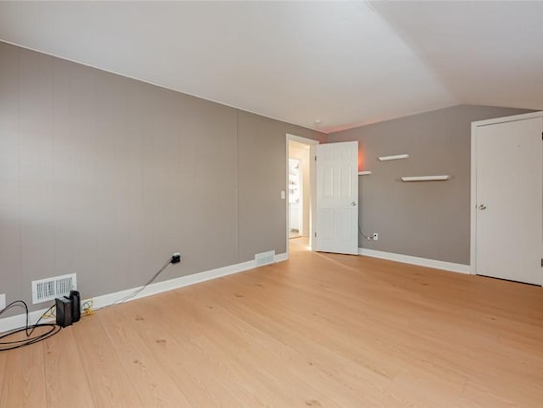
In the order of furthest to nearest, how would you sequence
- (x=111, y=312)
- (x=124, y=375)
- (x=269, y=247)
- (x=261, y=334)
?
(x=269, y=247) > (x=111, y=312) > (x=261, y=334) > (x=124, y=375)

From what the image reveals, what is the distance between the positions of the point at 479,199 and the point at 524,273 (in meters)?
1.05

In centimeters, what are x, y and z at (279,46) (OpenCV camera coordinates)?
(7, -132, 222)

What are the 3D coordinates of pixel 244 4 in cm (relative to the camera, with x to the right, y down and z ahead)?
(-17, -130, 173)

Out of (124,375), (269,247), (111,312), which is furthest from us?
(269,247)

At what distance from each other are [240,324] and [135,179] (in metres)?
1.90

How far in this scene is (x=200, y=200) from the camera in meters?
3.48

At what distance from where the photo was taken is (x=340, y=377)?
5.33ft

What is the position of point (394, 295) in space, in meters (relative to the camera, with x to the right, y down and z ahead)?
(1.38, 1.03, 2.93)

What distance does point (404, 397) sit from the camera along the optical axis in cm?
146

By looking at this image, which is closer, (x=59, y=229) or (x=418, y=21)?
(x=418, y=21)

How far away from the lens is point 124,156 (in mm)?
2850

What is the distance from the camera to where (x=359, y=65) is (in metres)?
2.53

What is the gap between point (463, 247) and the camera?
3.76 metres

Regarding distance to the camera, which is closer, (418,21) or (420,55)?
(418,21)

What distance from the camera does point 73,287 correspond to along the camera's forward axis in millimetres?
2544

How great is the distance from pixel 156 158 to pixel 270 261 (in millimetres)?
2340

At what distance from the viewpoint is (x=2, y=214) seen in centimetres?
222

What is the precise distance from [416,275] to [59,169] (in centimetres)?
436

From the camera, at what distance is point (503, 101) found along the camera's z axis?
3.13m

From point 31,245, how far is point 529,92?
4934 mm

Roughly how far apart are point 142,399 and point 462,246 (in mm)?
4194

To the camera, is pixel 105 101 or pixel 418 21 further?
pixel 105 101
